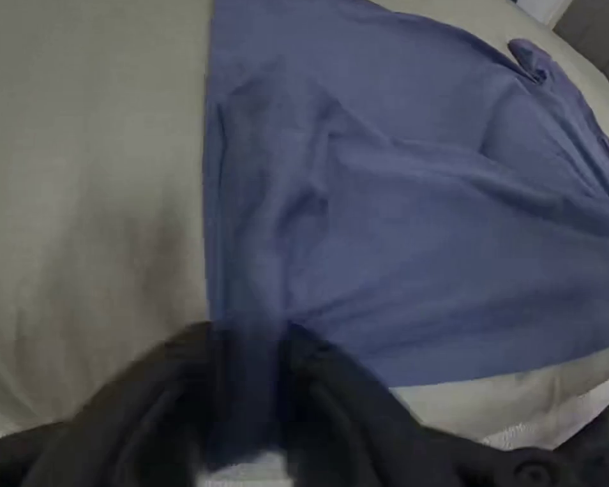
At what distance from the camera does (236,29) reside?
204 mm

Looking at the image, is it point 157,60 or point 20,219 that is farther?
point 157,60

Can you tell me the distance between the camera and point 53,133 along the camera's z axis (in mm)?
125

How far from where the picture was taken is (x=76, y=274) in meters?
0.111

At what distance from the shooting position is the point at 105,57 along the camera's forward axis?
0.152m

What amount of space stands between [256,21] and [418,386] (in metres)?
0.245

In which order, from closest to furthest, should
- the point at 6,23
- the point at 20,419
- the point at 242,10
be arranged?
the point at 20,419 < the point at 6,23 < the point at 242,10

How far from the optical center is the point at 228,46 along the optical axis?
0.194 m

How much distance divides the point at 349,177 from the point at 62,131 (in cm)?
13.9

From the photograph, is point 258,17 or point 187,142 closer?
point 187,142

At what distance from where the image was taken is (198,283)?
13.1cm

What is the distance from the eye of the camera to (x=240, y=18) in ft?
0.693

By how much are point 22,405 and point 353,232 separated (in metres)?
0.152

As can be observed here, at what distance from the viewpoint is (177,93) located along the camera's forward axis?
0.161m

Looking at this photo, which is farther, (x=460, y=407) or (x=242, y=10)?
(x=242, y=10)

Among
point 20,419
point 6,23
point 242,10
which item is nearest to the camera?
point 20,419

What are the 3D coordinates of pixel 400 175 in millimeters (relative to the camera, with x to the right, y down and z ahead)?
(54, -36, 194)

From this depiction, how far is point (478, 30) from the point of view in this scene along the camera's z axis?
449mm

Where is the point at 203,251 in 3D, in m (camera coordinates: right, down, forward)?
(-0.039, 0.004, 0.136)

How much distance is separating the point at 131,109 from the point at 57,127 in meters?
0.036

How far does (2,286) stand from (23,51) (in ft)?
0.430

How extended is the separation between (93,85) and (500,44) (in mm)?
571

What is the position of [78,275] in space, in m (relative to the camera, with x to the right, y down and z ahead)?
(-0.079, 0.014, 0.111)
